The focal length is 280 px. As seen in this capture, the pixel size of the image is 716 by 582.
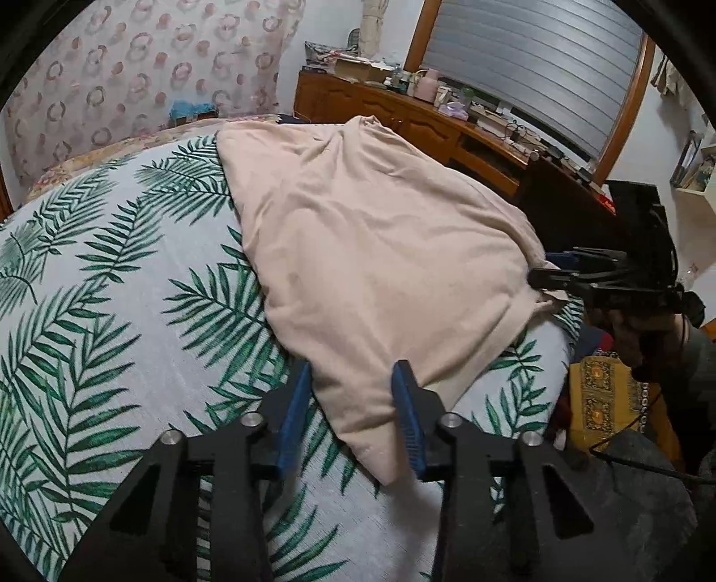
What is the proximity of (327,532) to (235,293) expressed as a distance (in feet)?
0.417

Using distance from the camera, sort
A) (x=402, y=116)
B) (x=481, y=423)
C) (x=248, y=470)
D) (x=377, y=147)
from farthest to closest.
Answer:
(x=402, y=116) → (x=377, y=147) → (x=481, y=423) → (x=248, y=470)

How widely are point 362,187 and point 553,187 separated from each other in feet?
2.424

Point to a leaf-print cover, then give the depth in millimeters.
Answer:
(112,314), 111 millimeters

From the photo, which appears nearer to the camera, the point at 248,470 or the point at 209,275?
the point at 248,470

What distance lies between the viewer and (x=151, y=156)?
0.737ft

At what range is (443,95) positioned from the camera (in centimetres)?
119.9

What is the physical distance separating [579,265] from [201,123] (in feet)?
4.805

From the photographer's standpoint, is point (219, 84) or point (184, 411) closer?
point (184, 411)

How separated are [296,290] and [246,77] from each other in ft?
6.823

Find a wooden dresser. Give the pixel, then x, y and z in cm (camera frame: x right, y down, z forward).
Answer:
(425, 121), at (37.7, -89.5, 113.6)

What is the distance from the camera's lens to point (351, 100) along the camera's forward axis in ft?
4.571

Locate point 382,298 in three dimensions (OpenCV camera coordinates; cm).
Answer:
(1.6, -0.1, 13.8)

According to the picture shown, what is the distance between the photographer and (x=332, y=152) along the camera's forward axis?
0.771 feet

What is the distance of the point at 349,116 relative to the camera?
1456mm

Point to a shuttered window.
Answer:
(537,58)

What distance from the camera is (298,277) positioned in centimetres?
13.9

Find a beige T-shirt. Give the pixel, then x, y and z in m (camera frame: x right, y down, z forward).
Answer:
(372,251), at (0.012, -0.028, 0.156)

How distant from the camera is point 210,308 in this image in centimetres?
13.3

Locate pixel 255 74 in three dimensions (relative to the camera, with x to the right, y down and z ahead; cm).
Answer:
(-66.4, -158.2, 137.0)

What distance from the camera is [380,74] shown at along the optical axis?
1.298 meters
